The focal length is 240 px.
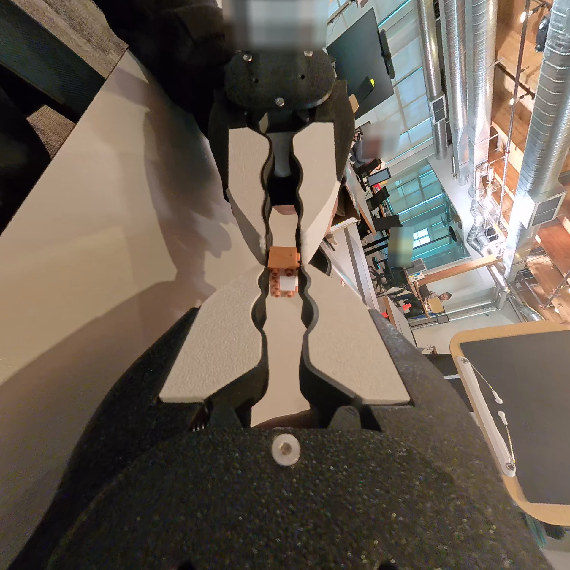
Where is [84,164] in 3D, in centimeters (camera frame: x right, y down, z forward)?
(-12.4, -7.4, 14.7)

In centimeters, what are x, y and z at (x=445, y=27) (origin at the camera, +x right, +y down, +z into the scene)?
(274.4, -440.4, 408.9)

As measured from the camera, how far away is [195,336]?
0.265ft

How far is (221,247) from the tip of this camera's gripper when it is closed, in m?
0.106

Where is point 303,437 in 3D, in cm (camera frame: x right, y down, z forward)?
(0.4, 3.3, 5.2)

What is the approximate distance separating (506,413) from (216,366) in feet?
2.157

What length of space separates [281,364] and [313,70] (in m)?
0.237

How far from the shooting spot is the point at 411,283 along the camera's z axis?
14.105 ft

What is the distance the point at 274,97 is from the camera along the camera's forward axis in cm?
15.2

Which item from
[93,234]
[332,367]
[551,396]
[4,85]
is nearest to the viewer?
[332,367]

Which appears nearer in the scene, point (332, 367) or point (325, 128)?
point (332, 367)

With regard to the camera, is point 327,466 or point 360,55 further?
point 360,55

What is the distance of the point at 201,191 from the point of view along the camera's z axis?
0.231 metres

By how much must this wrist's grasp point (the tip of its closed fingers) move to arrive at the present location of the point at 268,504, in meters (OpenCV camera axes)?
(-0.003, 0.049, -0.102)

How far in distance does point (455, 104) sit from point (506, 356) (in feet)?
21.937

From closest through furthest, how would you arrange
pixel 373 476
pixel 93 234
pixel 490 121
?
pixel 373 476, pixel 93 234, pixel 490 121

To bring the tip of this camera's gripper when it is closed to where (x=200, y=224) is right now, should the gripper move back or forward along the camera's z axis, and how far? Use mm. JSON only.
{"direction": "forward", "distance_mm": 71}

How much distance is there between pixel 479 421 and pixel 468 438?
0.609 metres

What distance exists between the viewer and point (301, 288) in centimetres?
12.1

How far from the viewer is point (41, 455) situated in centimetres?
9.5

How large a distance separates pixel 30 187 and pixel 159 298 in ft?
0.423

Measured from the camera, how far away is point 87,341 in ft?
0.392

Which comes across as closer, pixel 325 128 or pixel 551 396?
pixel 325 128

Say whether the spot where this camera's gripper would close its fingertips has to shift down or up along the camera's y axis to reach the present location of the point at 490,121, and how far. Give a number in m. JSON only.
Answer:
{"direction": "up", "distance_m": 3.299}

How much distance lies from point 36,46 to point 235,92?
0.954 feet

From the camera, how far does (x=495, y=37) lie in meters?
3.605

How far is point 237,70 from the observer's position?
15.6 centimetres
